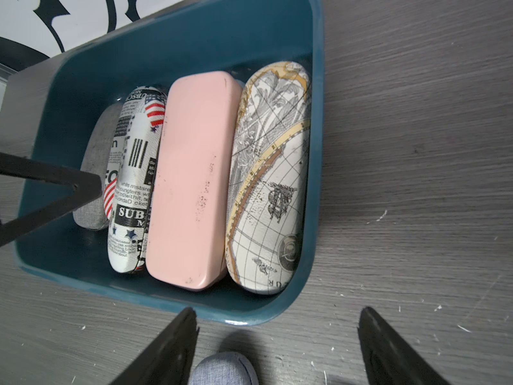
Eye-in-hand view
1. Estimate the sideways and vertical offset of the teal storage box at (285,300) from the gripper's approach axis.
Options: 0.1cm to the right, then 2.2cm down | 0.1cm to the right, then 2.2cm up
0.1cm to the right, then 2.2cm down
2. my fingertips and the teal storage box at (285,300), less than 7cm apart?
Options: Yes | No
Yes
